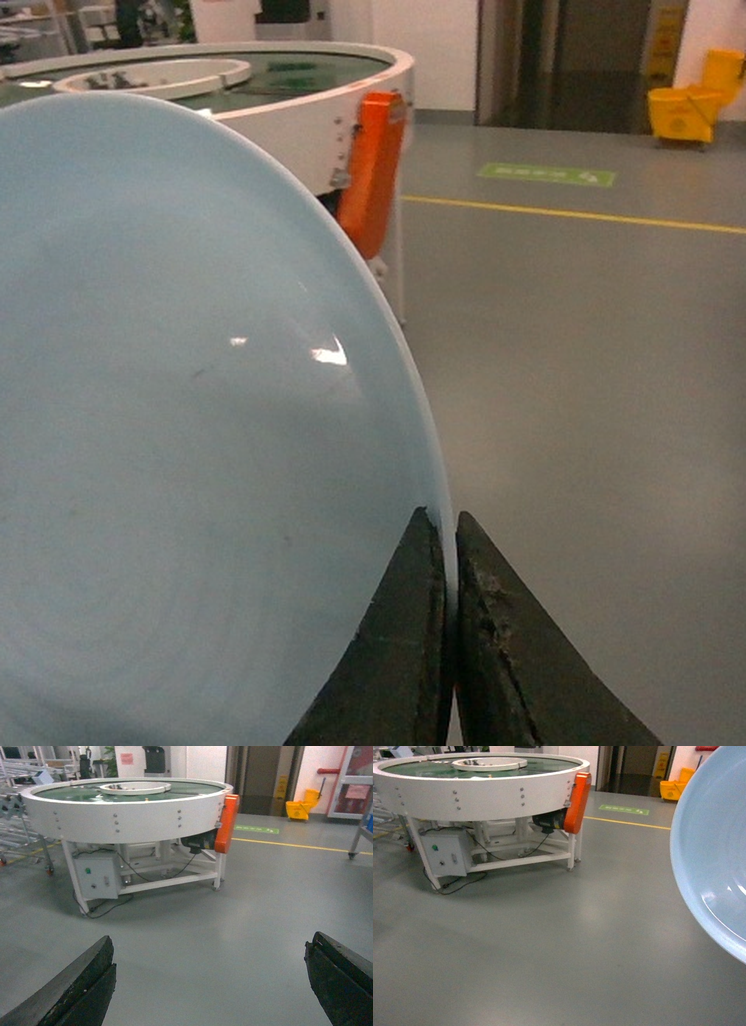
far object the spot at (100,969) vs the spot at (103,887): The spot at (103,887).
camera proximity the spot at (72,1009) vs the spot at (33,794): The spot at (72,1009).
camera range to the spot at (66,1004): 0.2 feet.
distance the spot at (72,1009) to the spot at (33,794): 6.7 feet.
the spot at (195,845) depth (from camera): 5.9 feet.
